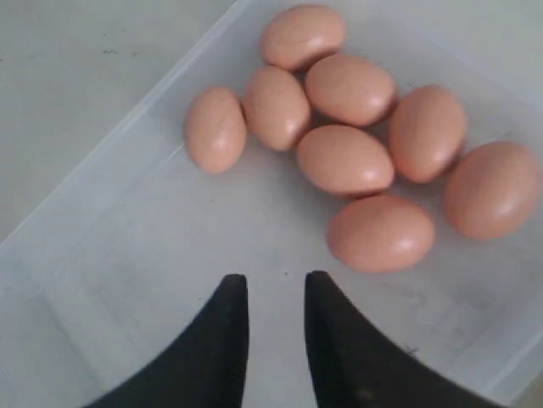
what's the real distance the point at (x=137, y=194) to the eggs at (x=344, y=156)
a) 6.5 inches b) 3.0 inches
a

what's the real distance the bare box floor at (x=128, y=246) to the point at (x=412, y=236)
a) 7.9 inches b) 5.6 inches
a

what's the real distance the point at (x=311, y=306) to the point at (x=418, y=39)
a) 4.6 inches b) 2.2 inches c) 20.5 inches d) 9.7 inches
d

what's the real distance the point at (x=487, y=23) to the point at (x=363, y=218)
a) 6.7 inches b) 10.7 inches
a

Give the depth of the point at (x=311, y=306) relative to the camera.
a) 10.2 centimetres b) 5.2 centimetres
a

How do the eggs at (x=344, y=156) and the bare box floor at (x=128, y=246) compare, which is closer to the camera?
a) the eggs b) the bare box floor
a

